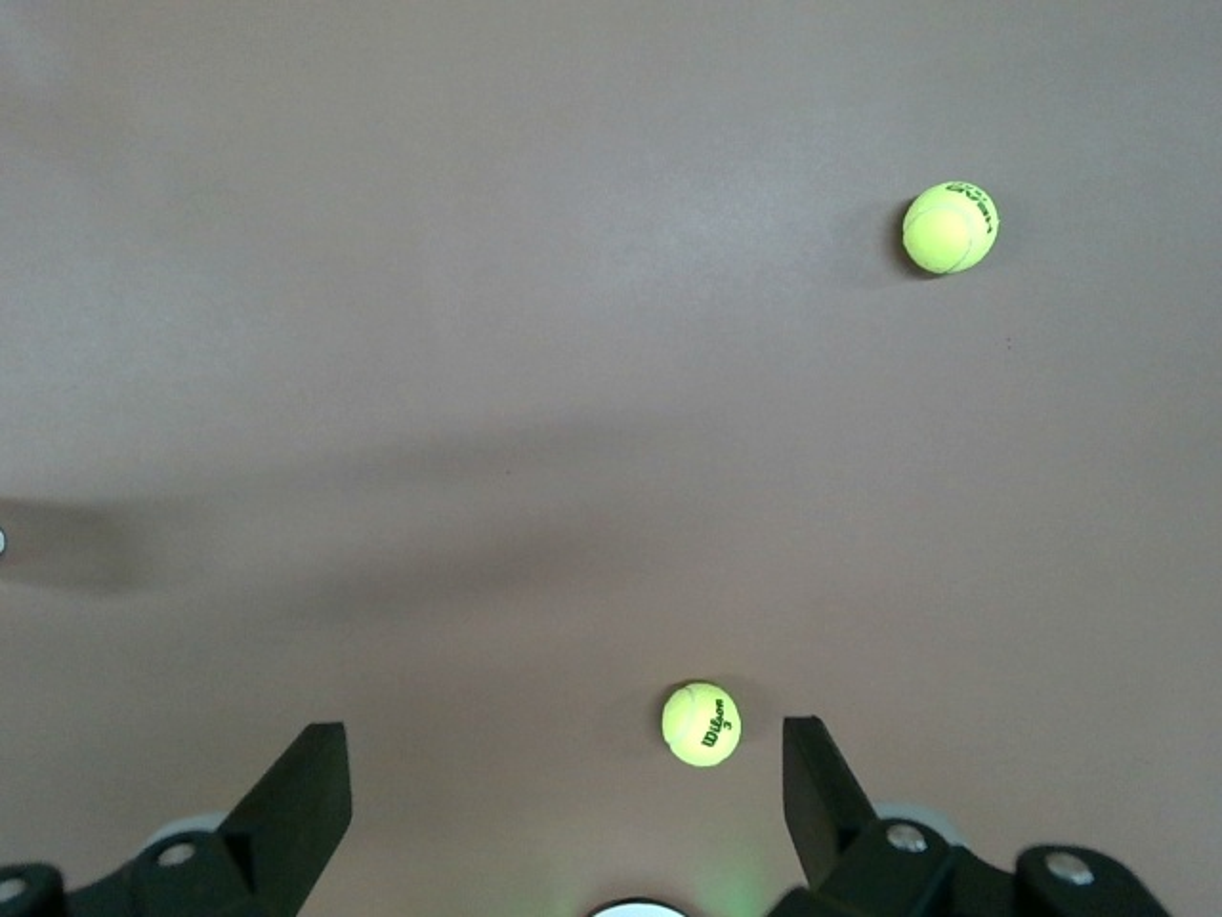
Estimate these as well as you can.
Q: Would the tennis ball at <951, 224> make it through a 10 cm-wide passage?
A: yes
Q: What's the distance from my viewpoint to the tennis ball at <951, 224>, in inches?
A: approximately 21 in
